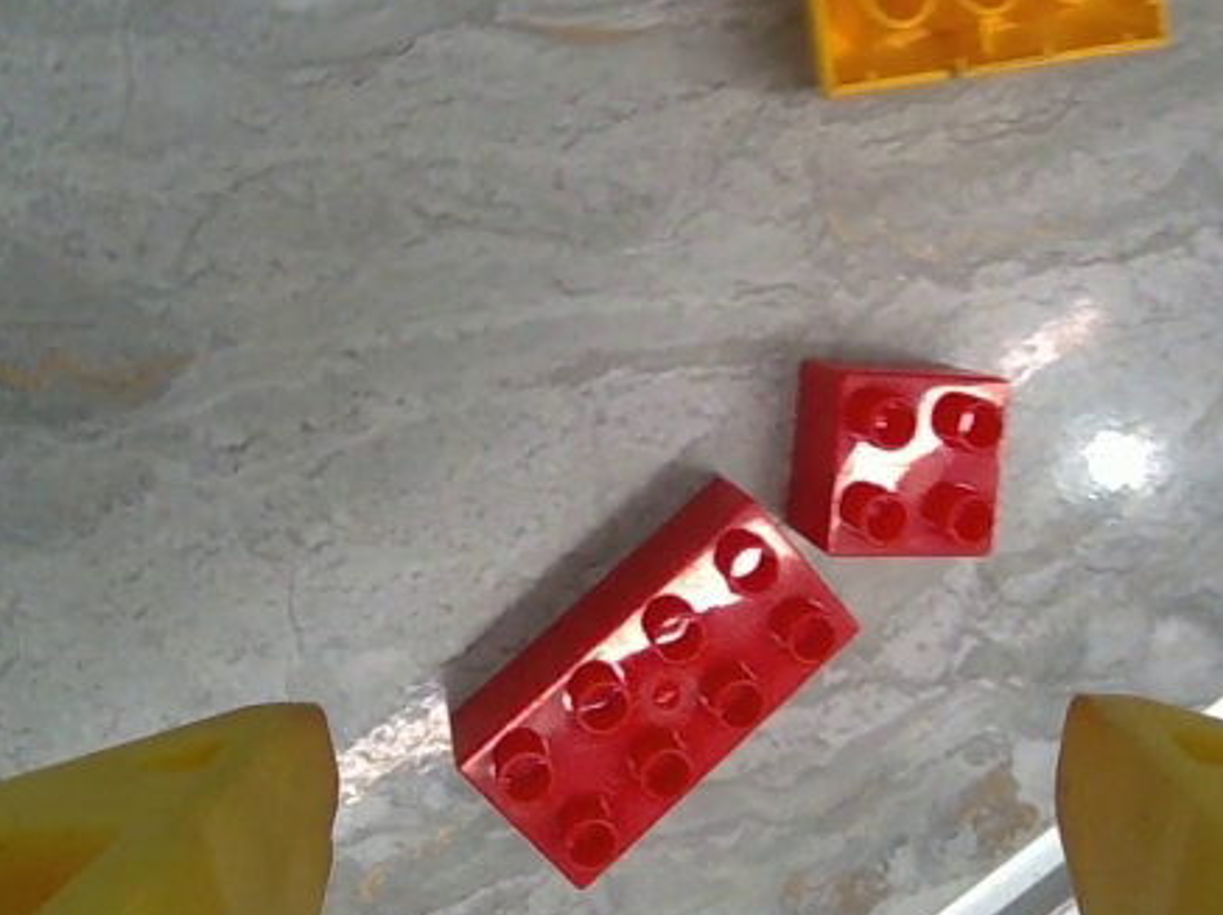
How far is the red two-by-two lego @ x=899, y=457 from where the picture was taken? In inches, please. Answer in a sentence. Answer: Measured from the camera, the red two-by-two lego @ x=899, y=457 is 7.3 inches away.
For a two-finger grasp, how wide is the red two-by-two lego @ x=899, y=457? In inches, please. Answer in a sentence. Answer: The estimated width of the red two-by-two lego @ x=899, y=457 is 1.4 inches.
Kindly provide the distance between the red two-by-two lego @ x=899, y=457 and the red two-by-four lego @ x=650, y=678. In inches, please. Answer in a sentence. Answer: The direct distance between the red two-by-two lego @ x=899, y=457 and the red two-by-four lego @ x=650, y=678 works out to 2.2 inches.
